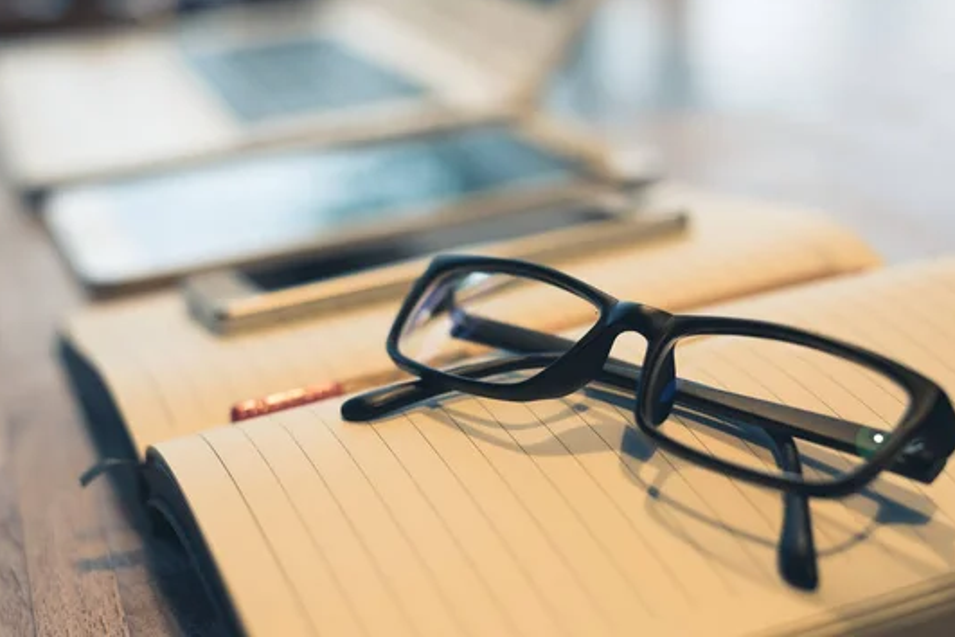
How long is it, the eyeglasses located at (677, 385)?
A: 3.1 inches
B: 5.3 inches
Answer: B
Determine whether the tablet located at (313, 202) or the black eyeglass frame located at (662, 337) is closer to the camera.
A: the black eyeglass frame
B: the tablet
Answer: A
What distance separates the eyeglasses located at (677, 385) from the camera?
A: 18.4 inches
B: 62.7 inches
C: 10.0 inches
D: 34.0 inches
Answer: A
